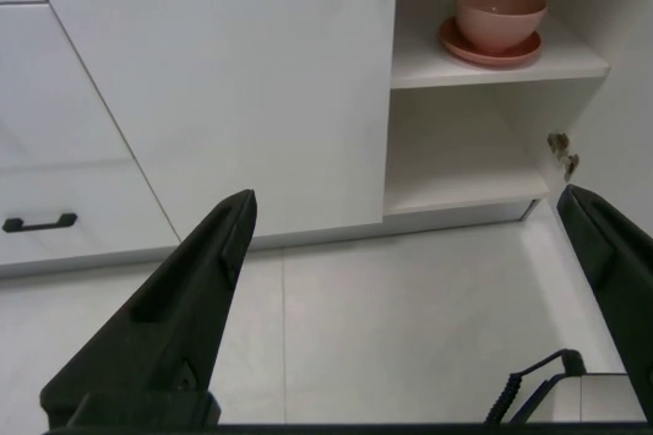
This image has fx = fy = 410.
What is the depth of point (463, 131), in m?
0.986
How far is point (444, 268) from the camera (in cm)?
88.1
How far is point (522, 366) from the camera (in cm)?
74.9
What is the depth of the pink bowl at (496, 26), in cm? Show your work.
Actual size ~ 11.9 cm
Opposite edges: (458, 26), (535, 26)
Size in pixels = 535 - 458 = 77 px
Depth = focal length * actual size / size in pixels = 410 * 11.9 / 77 = 63.4 cm
